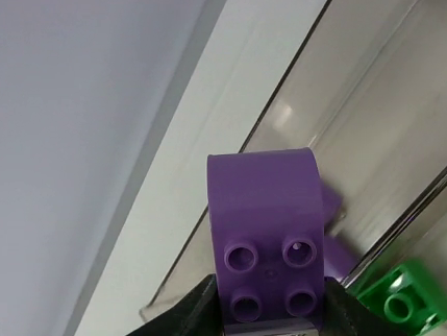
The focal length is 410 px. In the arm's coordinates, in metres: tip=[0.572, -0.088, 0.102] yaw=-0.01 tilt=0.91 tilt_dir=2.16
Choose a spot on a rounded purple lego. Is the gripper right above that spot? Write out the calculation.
Rounded purple lego: pixel (262, 225)
Where the gripper would land: (370, 247)
Offset right in the image ≈ 0.016 m, after correcting for the viewing angle (in raw pixels, the point is left of the landing spot)
Offset up in the image ≈ 0.026 m
Image right, in the arm's axes = (cos(yaw), sin(yaw)) = (cos(-0.01), sin(-0.01)) = (1.000, -0.010)
Image up, in the arm's axes = (-sin(yaw), cos(yaw)) = (0.010, 1.000)
Move = offset right · image right + offset up · image up = 0.016 · (1.000, -0.010) + 0.026 · (0.010, 1.000) = (0.016, 0.026) m
New position = tip + move = (0.572, -0.088) + (0.016, 0.026) = (0.588, -0.062) m
Distance to move = √(0.016² + 0.026²) = 0.031 m
Lined up (within 0.02 m)? 0.031 ≥ 0.02, so no
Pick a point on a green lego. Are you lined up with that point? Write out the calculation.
Green lego: pixel (406, 301)
Where the gripper would land: (370, 247)
Offset right in the image ≈ 0.027 m
Offset up in the image ≈ -0.019 m
Image right, in the arm's axes = (cos(yaw), sin(yaw)) = (cos(-0.01), sin(-0.01)) = (1.000, -0.010)
Image up, in the arm's axes = (-sin(yaw), cos(yaw)) = (0.010, 1.000)
Move = offset right · image right + offset up · image up = 0.027 · (1.000, -0.010) + (-0.019) · (0.010, 1.000) = (0.027, -0.019) m
New position = tip + move = (0.572, -0.088) + (0.027, -0.019) = (0.599, -0.107) m
Distance to move = √(0.027² + (-0.019)²) = 0.033 m
Lined up (within 0.02 m)? 0.033 ≥ 0.02, so no
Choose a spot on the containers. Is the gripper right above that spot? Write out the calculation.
Containers: pixel (430, 73)
Where the gripper would land: (370, 247)
Offset right in the image ≈ 0.026 m
Offset up in the image ≈ 0.085 m
Image right, in the arm's axes = (cos(yaw), sin(yaw)) = (cos(-0.01), sin(-0.01)) = (1.000, -0.010)
Image up, in the arm's axes = (-sin(yaw), cos(yaw)) = (0.010, 1.000)
Move = offset right · image right + offset up · image up = 0.026 · (1.000, -0.010) + 0.085 · (0.010, 1.000) = (0.027, 0.085) m
New position = tip + move = (0.572, -0.088) + (0.027, 0.085) = (0.599, -0.003) m
Distance to move = √(0.027² + 0.085²) = 0.089 m
Lined up (within 0.02 m)? 0.089 ≥ 0.02, so no
